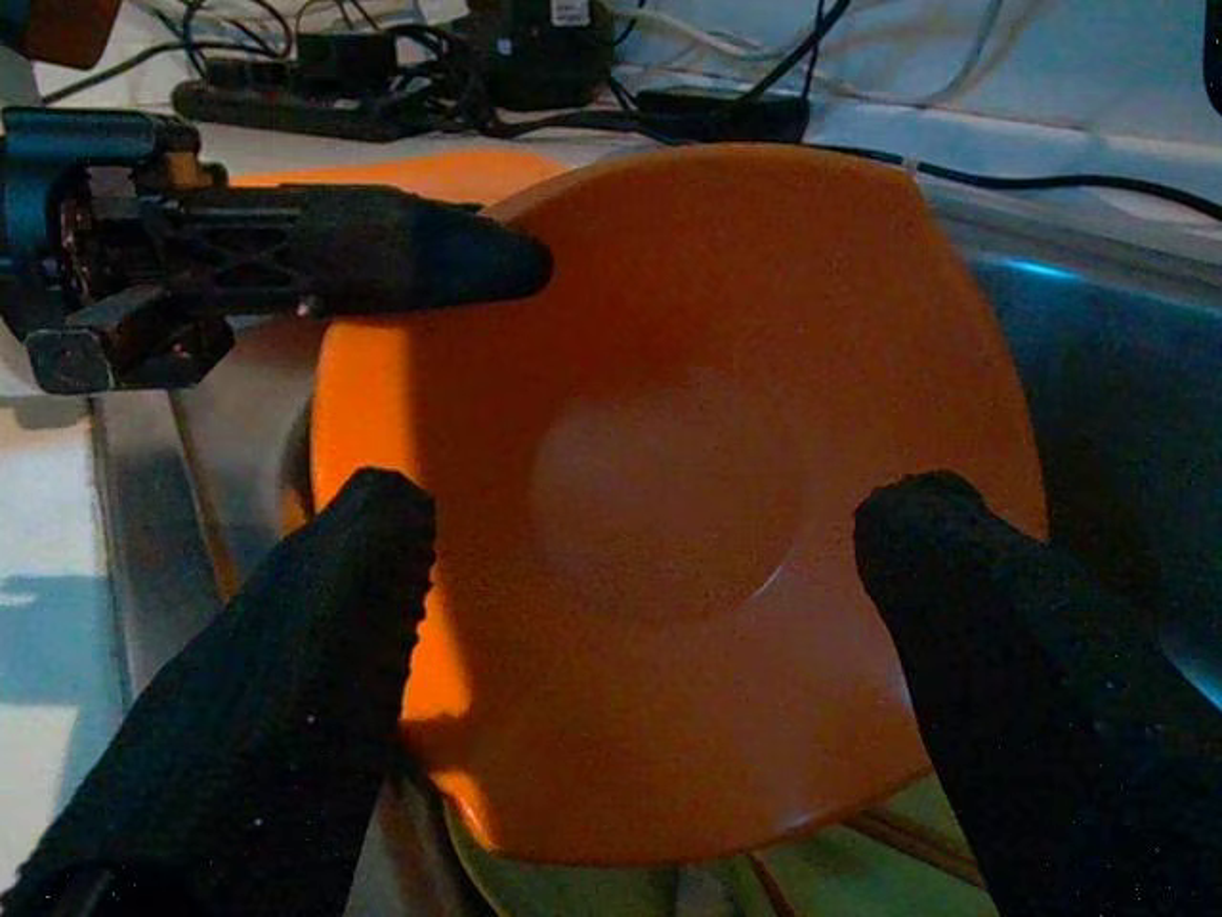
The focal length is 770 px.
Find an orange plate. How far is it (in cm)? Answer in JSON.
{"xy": [655, 667], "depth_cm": 20.9}
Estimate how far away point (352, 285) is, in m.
0.17
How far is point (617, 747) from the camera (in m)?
0.20
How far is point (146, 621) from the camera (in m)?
0.15
